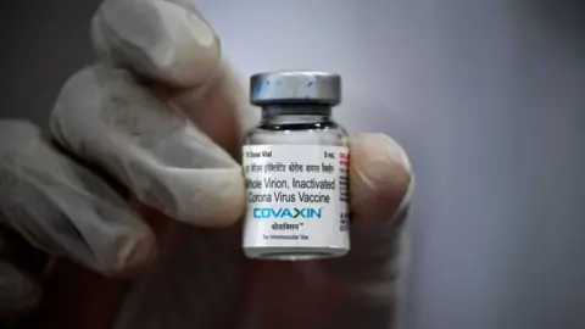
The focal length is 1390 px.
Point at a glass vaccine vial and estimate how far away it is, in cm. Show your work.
Pixel: (296, 168)
Edges: (296, 71), (296, 258)
Size in pixels = 258 - 71 = 187 px
True size ≈ 4.2 cm
Distance from the camera = focal length × true size / size in pixels = 1390 × 4.2 / 187 = 31.2 cm
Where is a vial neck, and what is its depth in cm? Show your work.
Pixel: (296, 113)
Edges: (262, 115), (330, 112)
Size in pixels = √((330 - 262)² + (115 - 112)²) = 68 px
True size ≈ 1.6 cm
Distance from the camera = focal length × true size / size in pixels = 1390 × 1.6 / 68 = 32.7 cm
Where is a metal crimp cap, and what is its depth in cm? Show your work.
Pixel: (295, 88)
Edges: (250, 88), (340, 87)
Size in pixels = √((340 - 250)² + (88 - 87)²) = 90 px
True size ≈ 2.0 cm
Distance from the camera = focal length × true size / size in pixels = 1390 × 2.0 / 90 = 30.9 cm
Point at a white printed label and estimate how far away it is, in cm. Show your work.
Pixel: (296, 196)
Edges: (244, 148), (347, 244)
Size in pixels = √((347 - 244)² + (244 - 148)²) = 141 px
True size ≈ 3.2 cm
Distance from the camera = focal length × true size / size in pixels = 1390 × 3.2 / 141 = 31.5 cm
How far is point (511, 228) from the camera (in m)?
0.360
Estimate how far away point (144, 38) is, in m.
0.320
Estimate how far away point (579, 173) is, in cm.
36.0
